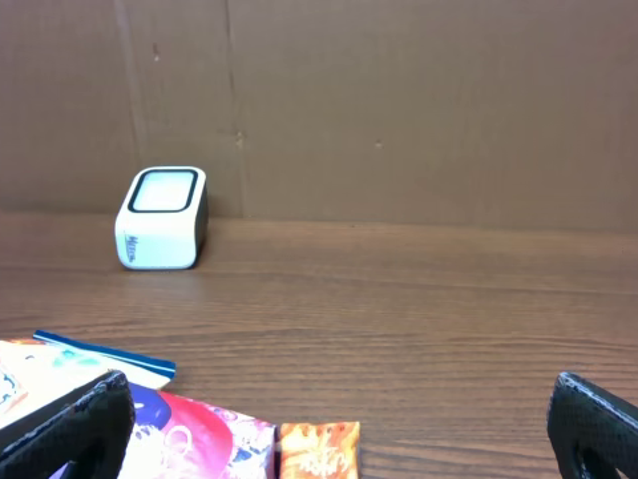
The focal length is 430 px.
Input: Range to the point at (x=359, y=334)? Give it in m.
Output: 0.405 metres
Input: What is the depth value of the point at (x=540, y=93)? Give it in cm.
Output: 54.0 centimetres
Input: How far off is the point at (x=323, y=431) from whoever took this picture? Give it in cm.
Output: 27.2 centimetres
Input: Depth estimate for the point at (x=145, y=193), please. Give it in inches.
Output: 20.7 inches
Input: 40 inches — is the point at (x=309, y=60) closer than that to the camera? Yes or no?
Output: Yes
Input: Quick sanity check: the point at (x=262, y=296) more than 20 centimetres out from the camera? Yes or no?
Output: Yes
